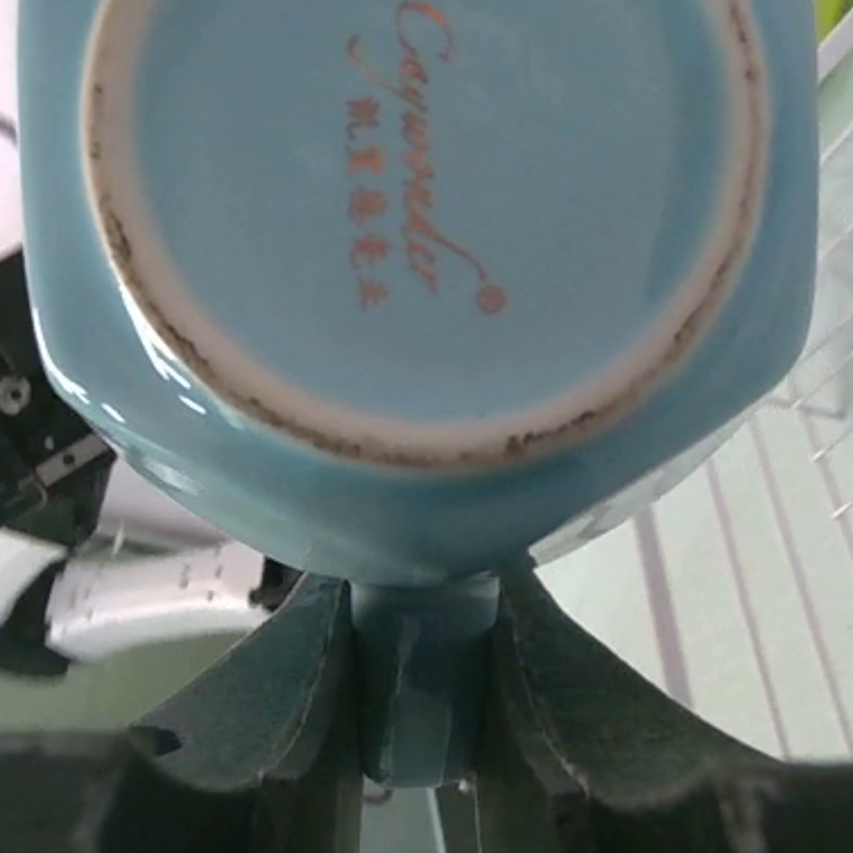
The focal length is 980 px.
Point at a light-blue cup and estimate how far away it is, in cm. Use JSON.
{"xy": [421, 111], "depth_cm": 9.0}
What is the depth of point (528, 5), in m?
0.092
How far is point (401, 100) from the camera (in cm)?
9.0
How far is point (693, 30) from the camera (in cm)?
9.2
